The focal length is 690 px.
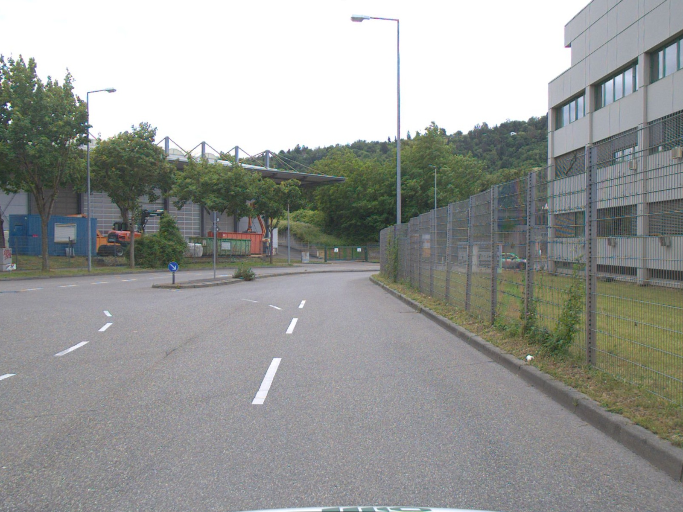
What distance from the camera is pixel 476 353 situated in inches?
414

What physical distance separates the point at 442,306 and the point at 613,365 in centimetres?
861

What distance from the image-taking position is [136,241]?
52.6 meters

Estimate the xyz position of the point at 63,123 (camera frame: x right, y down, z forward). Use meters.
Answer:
(-15.40, -6.99, 38.09)

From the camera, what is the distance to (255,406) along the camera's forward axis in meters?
6.92

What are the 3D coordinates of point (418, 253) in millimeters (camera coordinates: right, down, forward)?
(2637, -91, 23680)

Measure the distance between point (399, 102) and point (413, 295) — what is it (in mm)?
11738

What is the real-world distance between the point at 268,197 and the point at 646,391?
197 feet

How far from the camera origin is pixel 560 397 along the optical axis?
7415 millimetres

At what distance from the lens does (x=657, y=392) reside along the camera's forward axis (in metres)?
6.62

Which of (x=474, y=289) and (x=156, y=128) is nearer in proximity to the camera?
(x=474, y=289)

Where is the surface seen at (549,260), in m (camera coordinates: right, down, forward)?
(2.89, 0.06, 9.59)

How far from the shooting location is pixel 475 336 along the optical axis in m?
11.7

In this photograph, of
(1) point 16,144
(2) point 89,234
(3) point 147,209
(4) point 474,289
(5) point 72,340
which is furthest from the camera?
(3) point 147,209

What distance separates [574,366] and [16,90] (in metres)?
40.2

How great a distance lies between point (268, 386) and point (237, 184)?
2058 inches

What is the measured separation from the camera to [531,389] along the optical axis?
787 centimetres

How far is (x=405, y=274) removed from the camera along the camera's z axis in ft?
93.2

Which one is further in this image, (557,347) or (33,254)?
(33,254)

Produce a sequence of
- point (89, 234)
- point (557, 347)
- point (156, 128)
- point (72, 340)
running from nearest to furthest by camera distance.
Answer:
1. point (557, 347)
2. point (72, 340)
3. point (156, 128)
4. point (89, 234)

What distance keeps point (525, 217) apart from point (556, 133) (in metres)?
42.9

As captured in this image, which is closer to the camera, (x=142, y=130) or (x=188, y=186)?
(x=142, y=130)

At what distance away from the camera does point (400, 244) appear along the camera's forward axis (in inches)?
1173
